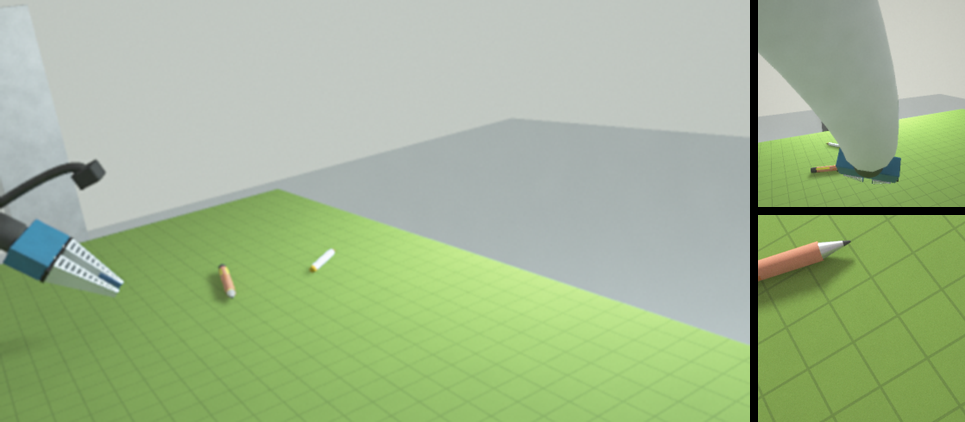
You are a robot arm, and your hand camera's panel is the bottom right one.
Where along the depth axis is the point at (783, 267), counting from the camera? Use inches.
around 9.3 in

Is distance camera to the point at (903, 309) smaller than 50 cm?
yes

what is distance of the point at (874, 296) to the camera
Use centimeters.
around 23.0 cm

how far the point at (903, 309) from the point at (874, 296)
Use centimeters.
around 2.2 cm

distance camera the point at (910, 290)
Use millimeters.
around 228 mm

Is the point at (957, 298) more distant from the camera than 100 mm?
yes

